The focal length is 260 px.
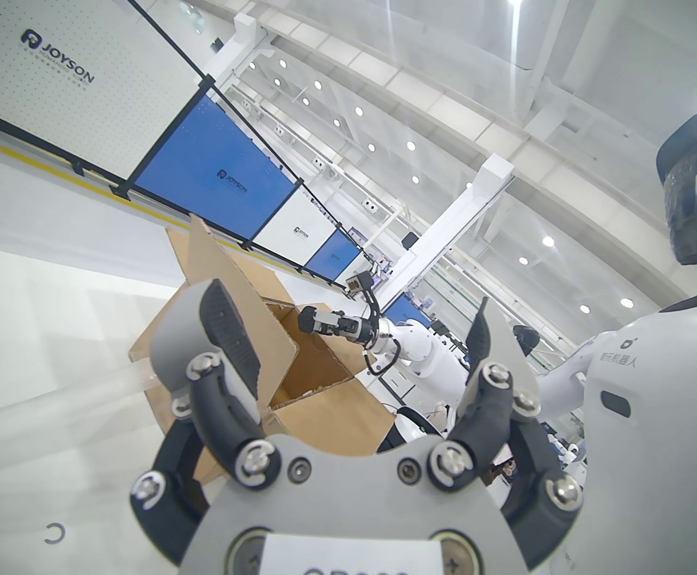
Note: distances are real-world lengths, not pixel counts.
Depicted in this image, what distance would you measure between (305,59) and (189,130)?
5.89m

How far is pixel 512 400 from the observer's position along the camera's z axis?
7.7cm

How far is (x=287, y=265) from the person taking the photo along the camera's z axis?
441.1cm

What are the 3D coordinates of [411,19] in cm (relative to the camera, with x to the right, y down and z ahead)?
(92.9, -449.4, 404.6)

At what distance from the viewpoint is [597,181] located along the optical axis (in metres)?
3.84

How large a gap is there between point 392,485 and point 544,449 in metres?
0.05

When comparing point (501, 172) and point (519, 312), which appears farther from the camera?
point (519, 312)

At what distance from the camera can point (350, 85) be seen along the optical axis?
5931mm

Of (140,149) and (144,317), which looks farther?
(140,149)

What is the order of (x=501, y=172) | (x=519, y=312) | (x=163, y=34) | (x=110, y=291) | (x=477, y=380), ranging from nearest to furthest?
(x=477, y=380) → (x=110, y=291) → (x=163, y=34) → (x=501, y=172) → (x=519, y=312)

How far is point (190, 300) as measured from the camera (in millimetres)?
92

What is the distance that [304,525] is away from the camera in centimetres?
5.0

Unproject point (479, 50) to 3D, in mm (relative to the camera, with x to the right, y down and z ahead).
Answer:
(1902, -3657, 3736)

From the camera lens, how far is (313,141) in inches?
269.15

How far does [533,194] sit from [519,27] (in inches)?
106.33

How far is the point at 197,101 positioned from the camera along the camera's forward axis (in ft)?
6.52

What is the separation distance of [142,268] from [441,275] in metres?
6.40

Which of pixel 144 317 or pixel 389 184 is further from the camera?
pixel 389 184

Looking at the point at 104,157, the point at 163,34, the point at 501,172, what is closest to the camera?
the point at 163,34

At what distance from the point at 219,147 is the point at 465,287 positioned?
20.172 feet

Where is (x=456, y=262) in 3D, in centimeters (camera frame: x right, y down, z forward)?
(266.5, -67.9, 681.5)

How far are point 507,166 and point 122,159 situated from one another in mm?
5008

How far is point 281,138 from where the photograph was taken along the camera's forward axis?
6.58m
